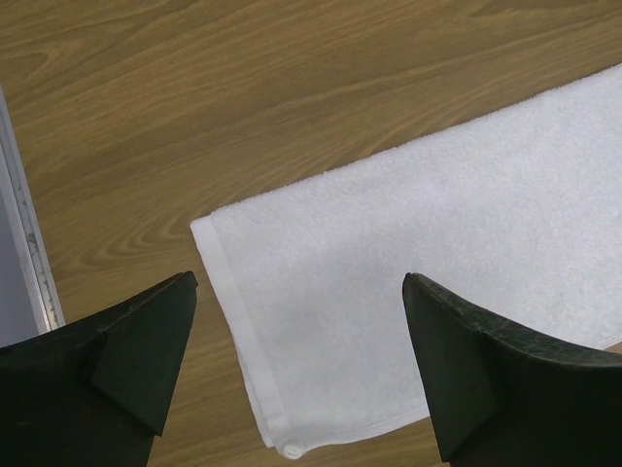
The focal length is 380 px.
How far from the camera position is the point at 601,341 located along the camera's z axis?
0.845ft

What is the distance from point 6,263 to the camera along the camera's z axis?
0.294 metres

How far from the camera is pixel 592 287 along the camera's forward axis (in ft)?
0.850

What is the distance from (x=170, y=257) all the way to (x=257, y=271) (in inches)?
2.61

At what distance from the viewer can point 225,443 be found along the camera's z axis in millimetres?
273

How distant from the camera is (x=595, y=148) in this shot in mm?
263

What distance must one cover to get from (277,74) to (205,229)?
127mm

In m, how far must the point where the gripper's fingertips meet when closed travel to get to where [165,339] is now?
0.053

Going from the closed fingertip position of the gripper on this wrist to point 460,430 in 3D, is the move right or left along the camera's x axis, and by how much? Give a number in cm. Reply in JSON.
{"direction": "right", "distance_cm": 4.3}

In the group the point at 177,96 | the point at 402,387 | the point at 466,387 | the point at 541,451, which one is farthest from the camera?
the point at 177,96

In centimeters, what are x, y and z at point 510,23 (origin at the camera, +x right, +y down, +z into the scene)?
(14.4, -15.7, 27.4)

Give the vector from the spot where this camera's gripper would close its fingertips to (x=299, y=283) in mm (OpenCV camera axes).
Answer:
(-4, 16, 124)

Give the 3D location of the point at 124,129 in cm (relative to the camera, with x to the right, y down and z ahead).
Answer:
(-14.5, -8.3, 28.9)

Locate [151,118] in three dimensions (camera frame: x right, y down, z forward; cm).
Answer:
(-12.4, -9.2, 28.8)

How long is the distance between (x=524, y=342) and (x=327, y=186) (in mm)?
207

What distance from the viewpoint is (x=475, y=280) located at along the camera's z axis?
10.43 inches

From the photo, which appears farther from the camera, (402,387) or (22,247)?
(22,247)

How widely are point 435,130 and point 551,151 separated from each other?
0.081 metres

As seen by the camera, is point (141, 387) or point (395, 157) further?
point (395, 157)

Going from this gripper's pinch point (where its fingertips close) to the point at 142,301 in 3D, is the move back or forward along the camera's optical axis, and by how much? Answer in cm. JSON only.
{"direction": "back", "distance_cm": 3.9}

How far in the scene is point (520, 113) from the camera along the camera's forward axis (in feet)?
0.881

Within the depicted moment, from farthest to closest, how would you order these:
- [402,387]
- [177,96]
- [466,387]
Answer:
[177,96]
[402,387]
[466,387]

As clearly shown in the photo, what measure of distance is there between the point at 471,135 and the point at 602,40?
0.116 metres

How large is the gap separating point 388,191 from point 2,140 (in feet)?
0.986

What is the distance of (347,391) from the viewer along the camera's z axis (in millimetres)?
268

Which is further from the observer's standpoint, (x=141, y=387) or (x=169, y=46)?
(x=169, y=46)

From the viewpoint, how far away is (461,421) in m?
0.095
